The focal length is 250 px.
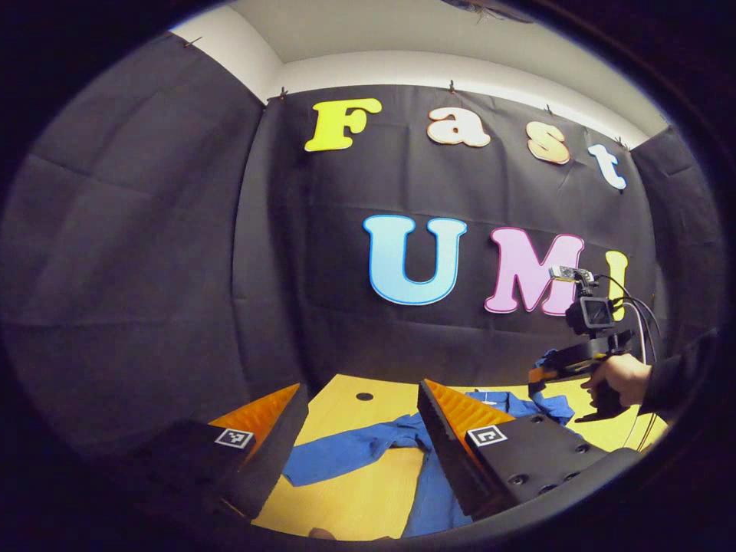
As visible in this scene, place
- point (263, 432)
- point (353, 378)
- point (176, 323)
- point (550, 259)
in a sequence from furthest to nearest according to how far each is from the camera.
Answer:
point (353, 378)
point (550, 259)
point (176, 323)
point (263, 432)

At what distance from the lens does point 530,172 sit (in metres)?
0.707

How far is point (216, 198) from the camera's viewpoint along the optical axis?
693 millimetres

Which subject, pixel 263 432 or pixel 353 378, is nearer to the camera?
pixel 263 432

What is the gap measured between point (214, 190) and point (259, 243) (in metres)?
0.281

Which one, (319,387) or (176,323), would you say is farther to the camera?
(319,387)

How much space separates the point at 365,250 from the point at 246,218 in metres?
0.451

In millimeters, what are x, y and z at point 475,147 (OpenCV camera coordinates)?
(407, -548, 741)

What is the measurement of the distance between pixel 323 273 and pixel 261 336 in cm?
36.6

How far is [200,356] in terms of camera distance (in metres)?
0.631

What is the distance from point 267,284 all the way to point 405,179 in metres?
0.640

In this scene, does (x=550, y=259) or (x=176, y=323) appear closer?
(x=176, y=323)

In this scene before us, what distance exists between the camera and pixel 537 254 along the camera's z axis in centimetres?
71.1

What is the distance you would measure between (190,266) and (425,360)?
0.858m

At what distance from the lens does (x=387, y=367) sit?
0.831 meters

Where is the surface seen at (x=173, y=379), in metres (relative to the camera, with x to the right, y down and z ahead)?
(-0.596, 0.358, 0.514)

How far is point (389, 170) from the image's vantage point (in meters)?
0.778

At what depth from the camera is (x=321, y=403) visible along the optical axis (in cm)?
65.8

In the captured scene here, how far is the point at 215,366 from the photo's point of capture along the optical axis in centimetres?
68.1

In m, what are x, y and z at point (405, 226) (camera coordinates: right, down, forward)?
(0.123, -0.182, 0.772)

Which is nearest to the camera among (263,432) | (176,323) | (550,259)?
(263,432)

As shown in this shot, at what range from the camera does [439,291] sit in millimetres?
769

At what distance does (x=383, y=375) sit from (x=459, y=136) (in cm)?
106.8
